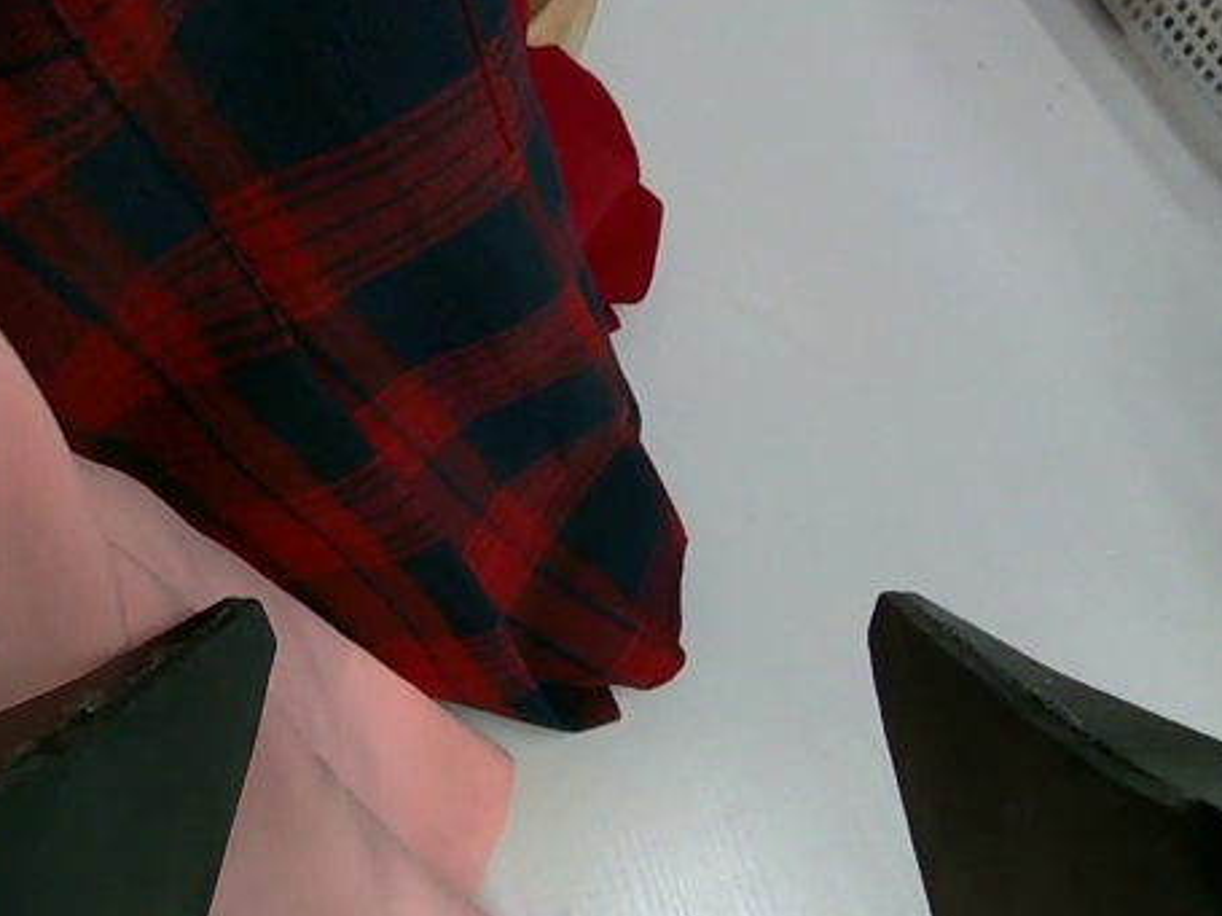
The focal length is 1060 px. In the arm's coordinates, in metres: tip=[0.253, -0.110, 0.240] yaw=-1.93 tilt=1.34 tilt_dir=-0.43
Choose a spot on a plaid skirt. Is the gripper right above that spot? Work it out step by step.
Plaid skirt: at (202, 95)
Spot straight below the gripper: (412, 810)
Offset right in the picture: about -0.059 m
Offset up in the picture: about 0.072 m
Picture right, in the arm's axes = (cos(yaw), sin(yaw)) = (cos(-1.93), sin(-1.93)) = (-0.352, -0.936)
Picture up, in the arm's axes = (-sin(yaw), cos(yaw)) = (0.936, -0.352)
Move = offset right * picture right + offset up * picture up = -0.059 * (-0.352, -0.936) + 0.072 * (0.936, -0.352) = (0.088, 0.030) m
Target = tip + move = (0.253, -0.110) + (0.088, 0.030) = (0.341, -0.080) m
Length of the move = sqrt(0.088^2 + 0.030^2) = 0.093 m
Lined up (within 0.02 m)? 0.093 >= 0.02, so no
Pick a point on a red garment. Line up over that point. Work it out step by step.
Red garment: at (619, 216)
Spot straight below the gripper: (412, 810)
Offset right in the picture: about 0.070 m
Offset up in the picture: about 0.239 m
Picture right, in the arm's axes = (cos(yaw), sin(yaw)) = (cos(-1.93), sin(-1.93)) = (-0.352, -0.936)
Picture up, in the arm's axes = (-sin(yaw), cos(yaw)) = (0.936, -0.352)
Move = offset right * picture right + offset up * picture up = 0.070 * (-0.352, -0.936) + 0.239 * (0.936, -0.352) = (0.199, -0.150) m
Target = tip + move = (0.253, -0.110) + (0.199, -0.150) = (0.452, -0.260) m
Length of the move = sqrt(0.199^2 + (-0.150)^2) = 0.249 m
Already lined up (within 0.02 m)? 0.249 >= 0.02, so no
